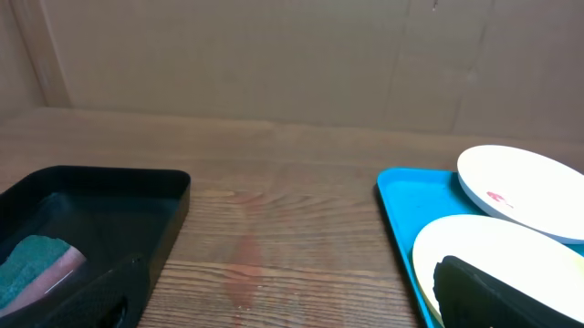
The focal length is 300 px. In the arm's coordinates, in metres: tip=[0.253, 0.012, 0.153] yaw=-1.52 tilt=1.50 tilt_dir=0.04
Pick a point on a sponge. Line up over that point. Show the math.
Sponge: at (43, 260)
Where the gripper would land: below the image
Offset right in the image ≈ -0.207 m
Offset up in the image ≈ 0.113 m
Image right, in the arm's axes = (cos(yaw), sin(yaw)) = (cos(-1.52), sin(-1.52)) = (0.051, -0.999)
Image up, in the arm's axes = (-sin(yaw), cos(yaw)) = (0.999, 0.051)
Move = offset right * image right + offset up * image up = -0.207 * (0.051, -0.999) + 0.113 * (0.999, 0.051) = (0.102, 0.213) m
Target = tip + move = (0.253, 0.012) + (0.102, 0.213) = (0.355, 0.225) m
Distance to move = sqrt(0.102^2 + 0.213^2) = 0.236 m
Lined up before the move (within 0.02 m)? 0.236 >= 0.02, so no
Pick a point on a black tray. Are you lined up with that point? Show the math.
Black tray: at (114, 210)
Where the gripper would land: below the image
Offset right in the image ≈ -0.202 m
Offset up in the image ≈ 0.213 m
Image right, in the arm's axes = (cos(yaw), sin(yaw)) = (cos(-1.52), sin(-1.52)) = (0.051, -0.999)
Image up, in the arm's axes = (-sin(yaw), cos(yaw)) = (0.999, 0.051)
Move = offset right * image right + offset up * image up = -0.202 * (0.051, -0.999) + 0.213 * (0.999, 0.051) = (0.202, 0.213) m
Target = tip + move = (0.253, 0.012) + (0.202, 0.213) = (0.455, 0.225) m
Distance to move = sqrt(0.202^2 + 0.213^2) = 0.294 m
Lined up (within 0.02 m)? 0.294 >= 0.02, so no
